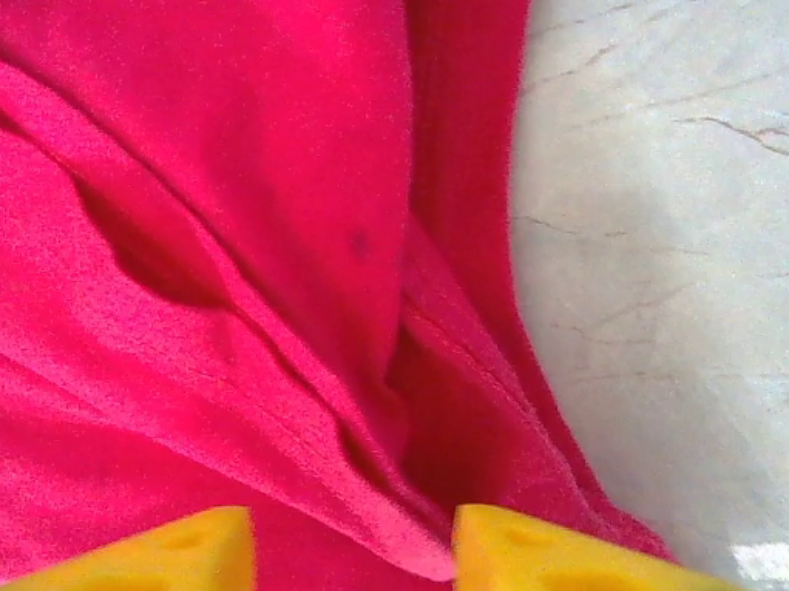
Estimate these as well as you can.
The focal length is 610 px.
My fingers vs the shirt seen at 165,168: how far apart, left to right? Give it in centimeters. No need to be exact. left: 4
